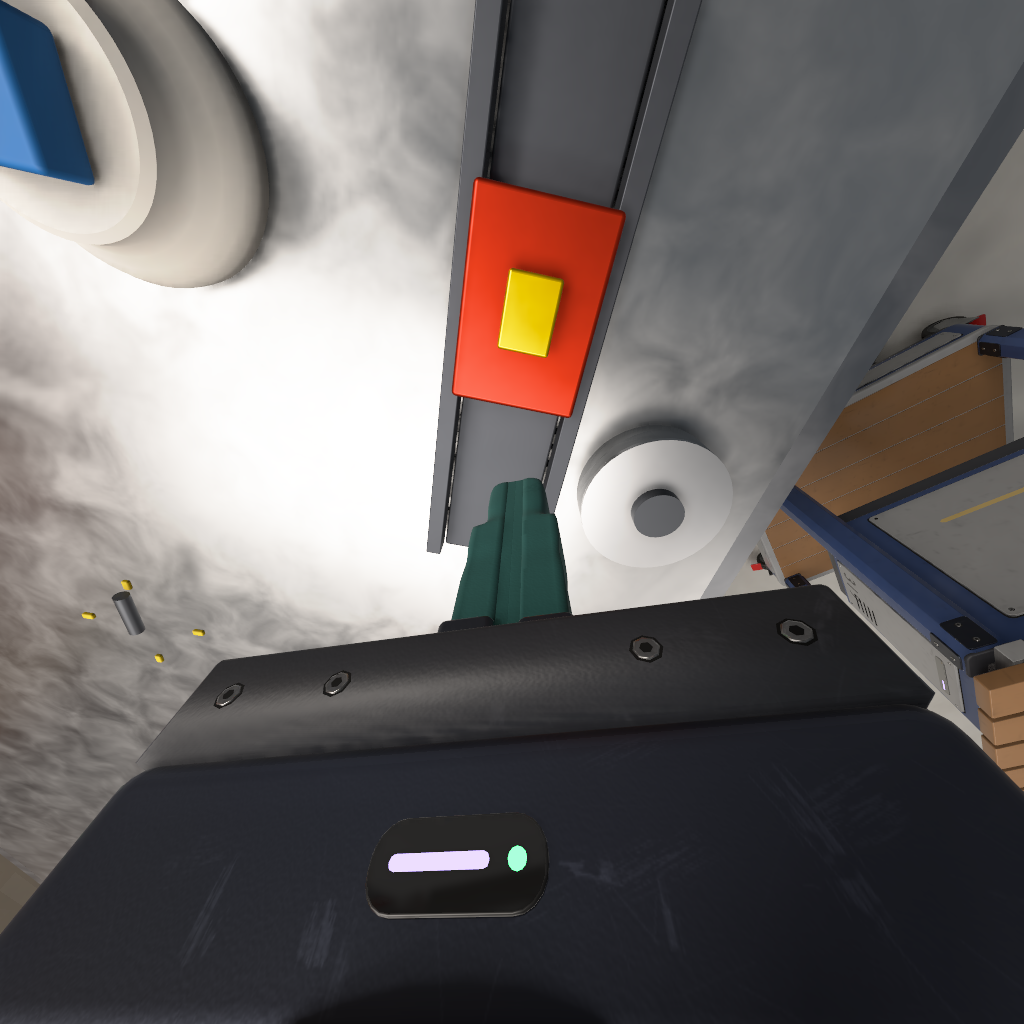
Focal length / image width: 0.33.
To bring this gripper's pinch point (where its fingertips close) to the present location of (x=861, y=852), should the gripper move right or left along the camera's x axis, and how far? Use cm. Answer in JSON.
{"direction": "right", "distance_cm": 2.7}

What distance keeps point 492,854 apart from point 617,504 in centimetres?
26.1

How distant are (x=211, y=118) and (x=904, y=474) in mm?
1470

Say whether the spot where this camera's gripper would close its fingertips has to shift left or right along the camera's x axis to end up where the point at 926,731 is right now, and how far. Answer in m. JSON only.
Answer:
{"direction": "right", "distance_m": 0.040}

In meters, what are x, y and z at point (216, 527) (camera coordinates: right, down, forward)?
(-0.271, 0.014, 0.348)

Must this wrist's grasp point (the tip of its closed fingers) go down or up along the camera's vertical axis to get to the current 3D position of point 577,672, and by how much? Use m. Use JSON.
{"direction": "down", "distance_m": 0.028}

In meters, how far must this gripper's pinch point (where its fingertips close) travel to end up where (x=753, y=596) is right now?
0.100

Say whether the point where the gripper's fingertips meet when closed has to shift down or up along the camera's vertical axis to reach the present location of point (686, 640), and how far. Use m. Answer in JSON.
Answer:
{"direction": "down", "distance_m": 0.023}

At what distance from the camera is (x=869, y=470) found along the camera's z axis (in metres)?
1.020

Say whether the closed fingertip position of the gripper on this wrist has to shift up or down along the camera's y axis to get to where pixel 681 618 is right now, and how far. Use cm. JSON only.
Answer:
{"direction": "down", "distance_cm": 2.1}

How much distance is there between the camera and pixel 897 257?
22.7 centimetres

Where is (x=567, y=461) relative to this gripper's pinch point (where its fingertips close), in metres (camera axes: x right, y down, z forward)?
(0.036, -0.032, 0.119)

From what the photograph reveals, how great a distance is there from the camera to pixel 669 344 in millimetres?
255

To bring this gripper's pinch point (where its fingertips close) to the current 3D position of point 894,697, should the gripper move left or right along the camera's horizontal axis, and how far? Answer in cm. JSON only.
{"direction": "right", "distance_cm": 4.1}

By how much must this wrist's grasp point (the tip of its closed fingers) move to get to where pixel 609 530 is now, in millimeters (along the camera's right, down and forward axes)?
(72, 18, 143)

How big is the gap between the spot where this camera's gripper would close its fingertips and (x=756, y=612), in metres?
0.102

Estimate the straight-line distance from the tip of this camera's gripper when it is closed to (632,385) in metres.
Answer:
0.167

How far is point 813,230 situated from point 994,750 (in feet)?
2.361

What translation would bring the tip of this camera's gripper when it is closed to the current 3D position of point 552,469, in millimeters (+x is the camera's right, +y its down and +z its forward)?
(26, -27, 122)

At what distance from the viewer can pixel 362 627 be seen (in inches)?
16.07
